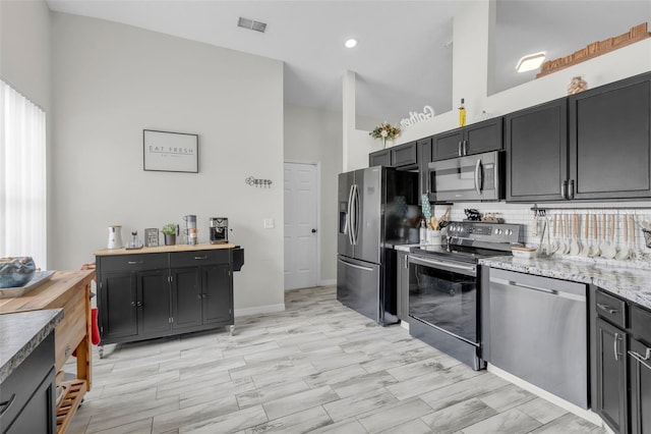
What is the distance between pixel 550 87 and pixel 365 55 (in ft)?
7.10

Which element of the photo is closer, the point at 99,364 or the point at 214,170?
the point at 99,364

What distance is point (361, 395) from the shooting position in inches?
86.4

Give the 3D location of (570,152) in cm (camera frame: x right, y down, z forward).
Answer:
(176, -47, 219)

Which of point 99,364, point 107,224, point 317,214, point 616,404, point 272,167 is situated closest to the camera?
point 616,404

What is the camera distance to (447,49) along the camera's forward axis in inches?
147

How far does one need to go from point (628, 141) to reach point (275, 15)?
10.4ft

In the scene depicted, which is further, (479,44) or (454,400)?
(479,44)

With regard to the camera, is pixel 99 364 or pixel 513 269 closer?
pixel 513 269

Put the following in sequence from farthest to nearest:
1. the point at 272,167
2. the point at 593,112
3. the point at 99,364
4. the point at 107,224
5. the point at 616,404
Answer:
the point at 272,167 → the point at 107,224 → the point at 99,364 → the point at 593,112 → the point at 616,404

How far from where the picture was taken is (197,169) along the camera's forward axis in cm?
366

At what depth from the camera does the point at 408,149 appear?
362 centimetres

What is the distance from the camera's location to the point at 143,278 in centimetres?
299

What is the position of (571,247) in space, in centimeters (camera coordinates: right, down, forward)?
(194, 24, 240)

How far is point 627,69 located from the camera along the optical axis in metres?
2.11

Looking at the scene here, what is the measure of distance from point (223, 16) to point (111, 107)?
1.55 metres

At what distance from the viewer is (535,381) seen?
6.95 ft

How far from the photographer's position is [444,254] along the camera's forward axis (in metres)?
2.75

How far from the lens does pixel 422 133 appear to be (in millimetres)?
3799

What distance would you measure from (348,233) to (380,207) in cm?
70

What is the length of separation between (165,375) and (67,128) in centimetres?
265

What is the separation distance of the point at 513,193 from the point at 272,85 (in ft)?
10.3

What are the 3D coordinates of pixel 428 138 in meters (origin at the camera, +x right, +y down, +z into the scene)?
(1.13, -0.86, 3.33)
